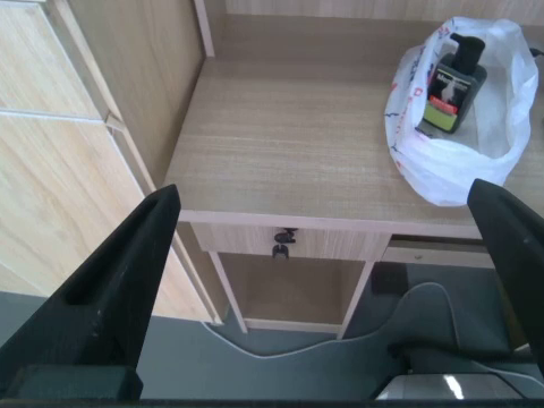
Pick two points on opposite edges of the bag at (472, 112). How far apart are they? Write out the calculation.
Physical size ≈ 18.9 cm
Edge pixels: (388, 100), (529, 121)
Size in the image = √((529 - 388)² + (121 - 100)²) = 143 px
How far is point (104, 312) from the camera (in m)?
0.081
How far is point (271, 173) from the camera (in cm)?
52.0
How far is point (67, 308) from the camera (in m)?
0.080
